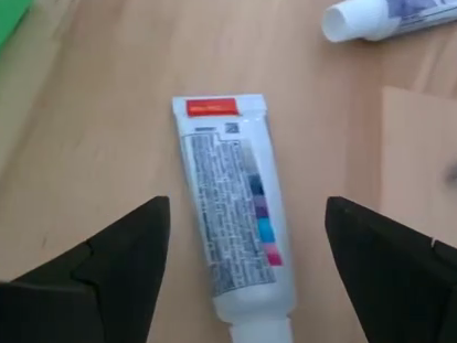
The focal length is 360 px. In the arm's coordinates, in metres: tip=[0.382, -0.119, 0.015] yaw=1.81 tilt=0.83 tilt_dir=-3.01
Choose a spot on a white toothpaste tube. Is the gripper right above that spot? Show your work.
White toothpaste tube: pixel (232, 216)
Where the gripper would land: (247, 221)
Offset right in the image ≈ -0.005 m
Offset up in the image ≈ 0.002 m
Image right, in the arm's axes = (cos(yaw), sin(yaw)) = (cos(1.81), sin(1.81)) = (-0.237, 0.972)
Image up, in the arm's axes = (-sin(yaw), cos(yaw)) = (-0.972, -0.237)
Move = offset right * image right + offset up * image up = -0.005 * (-0.237, 0.972) + 0.002 * (-0.972, -0.237) = (-0.001, -0.005) m
New position = tip + move = (0.382, -0.119) + (-0.001, -0.005) = (0.381, -0.124) m
Distance to move = sqrt((-0.001)^2 + (-0.005)^2) = 0.005 m
Lined up (within 0.02 m)? 0.005 < 0.02, so yes
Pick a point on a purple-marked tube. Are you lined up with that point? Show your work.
Purple-marked tube: pixel (412, 1)
Where the gripper would land: (247, 221)
Offset right in the image ≈ 0.073 m
Offset up in the image ≈ 0.094 m
Image right, in the arm's axes = (cos(yaw), sin(yaw)) = (cos(1.81), sin(1.81)) = (-0.237, 0.972)
Image up, in the arm's axes = (-sin(yaw), cos(yaw)) = (-0.972, -0.237)
Move = offset right * image right + offset up * image up = 0.073 * (-0.237, 0.972) + 0.094 * (-0.972, -0.237) = (-0.109, 0.049) m
New position = tip + move = (0.382, -0.119) + (-0.109, 0.049) = (0.273, -0.070) m
Distance to move = sqrt((-0.109)^2 + 0.049^2) = 0.120 m
Lined up (within 0.02 m)? 0.120 >= 0.02, so no
